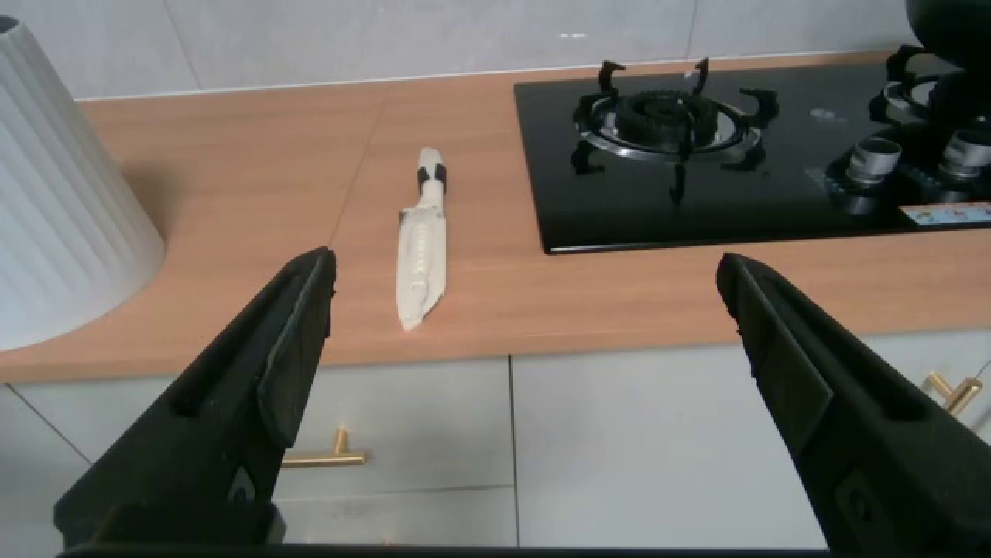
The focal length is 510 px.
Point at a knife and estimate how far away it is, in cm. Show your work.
Location: (420, 239)
Opposite edges: (398, 239), (445, 239)
Size in pixels = 445 − 398 = 47 px
True size ≈ 4.3 cm
Distance from the camera = focal length × true size ÷ size in pixels = 510 × 4.3 ÷ 47 = 46.7 cm
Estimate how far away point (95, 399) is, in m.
0.413
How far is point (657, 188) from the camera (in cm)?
50.2
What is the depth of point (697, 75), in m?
0.740
